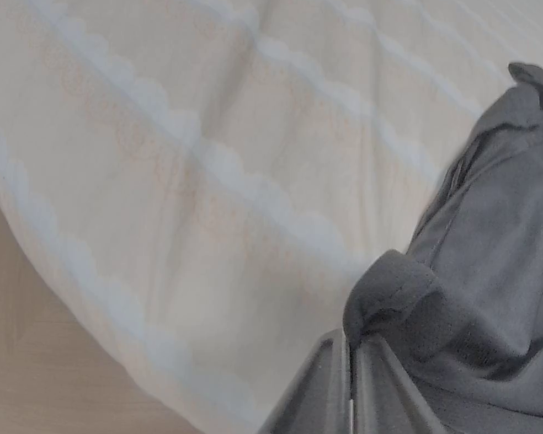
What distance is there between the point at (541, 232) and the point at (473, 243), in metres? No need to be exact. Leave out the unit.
0.05

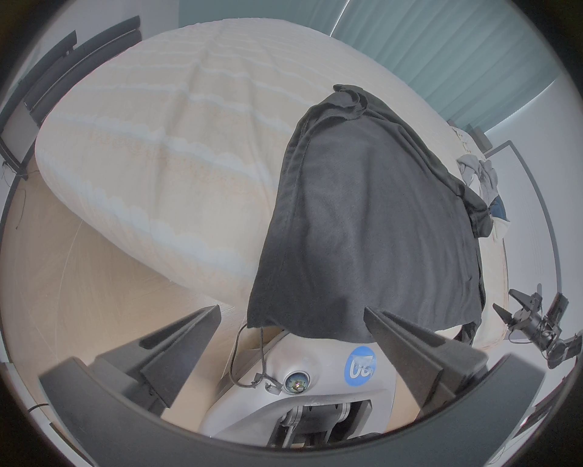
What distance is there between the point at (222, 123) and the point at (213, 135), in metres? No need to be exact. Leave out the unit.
0.02

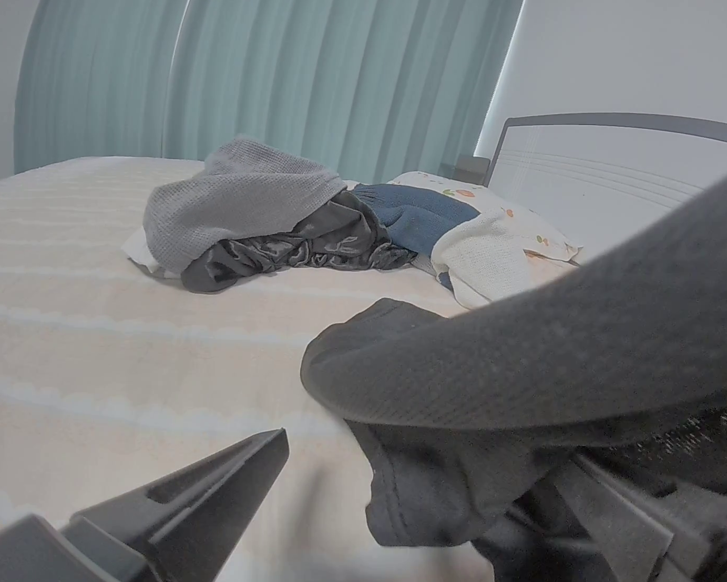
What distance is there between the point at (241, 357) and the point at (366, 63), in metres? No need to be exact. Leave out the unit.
1.52

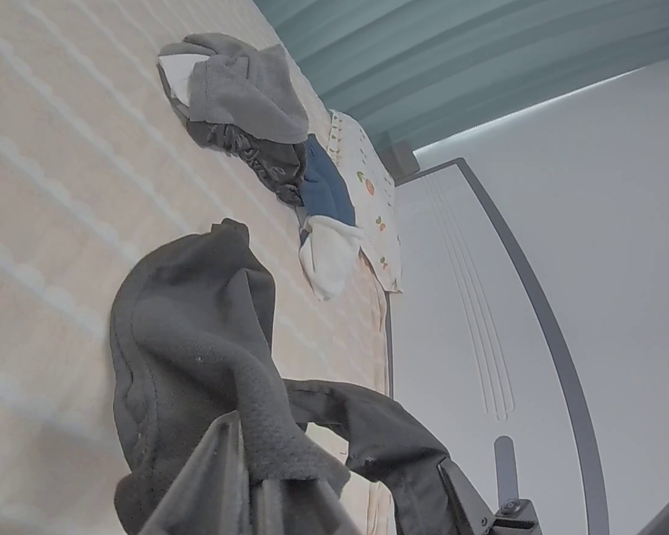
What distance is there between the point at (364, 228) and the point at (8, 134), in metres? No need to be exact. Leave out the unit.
0.83

